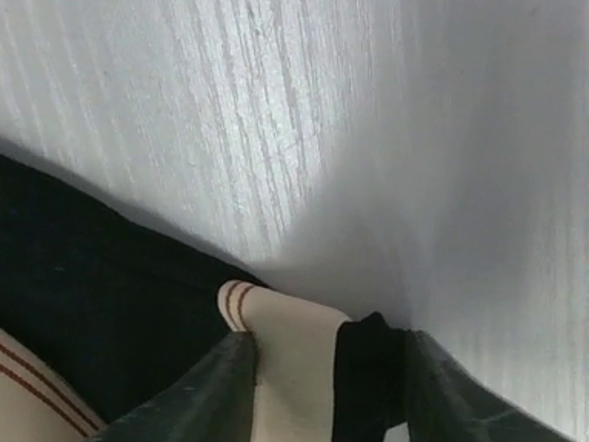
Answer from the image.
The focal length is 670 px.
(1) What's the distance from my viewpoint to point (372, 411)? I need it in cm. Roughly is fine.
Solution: 15 centimeters or so.
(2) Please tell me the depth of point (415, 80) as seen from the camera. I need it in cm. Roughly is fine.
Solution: Point (415, 80) sits about 13 centimeters away.
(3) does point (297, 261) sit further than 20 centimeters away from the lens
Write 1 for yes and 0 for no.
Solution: 0
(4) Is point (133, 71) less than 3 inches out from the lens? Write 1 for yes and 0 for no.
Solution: 0
